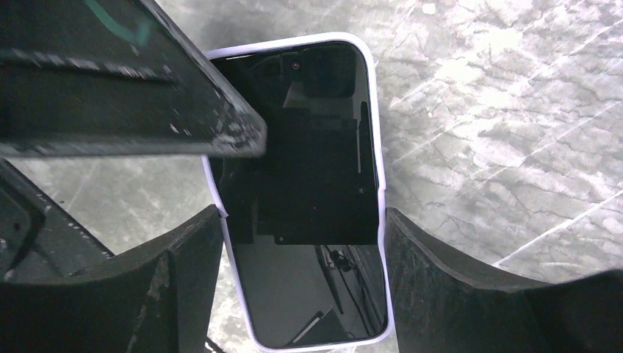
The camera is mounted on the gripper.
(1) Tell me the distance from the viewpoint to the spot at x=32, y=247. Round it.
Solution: approx. 0.25 meters
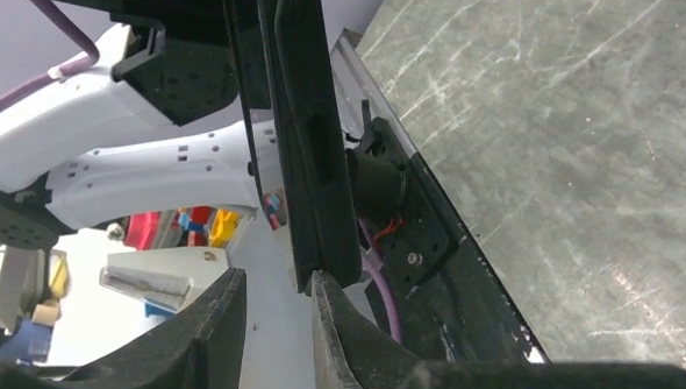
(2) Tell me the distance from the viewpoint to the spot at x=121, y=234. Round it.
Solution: approx. 1.31 meters
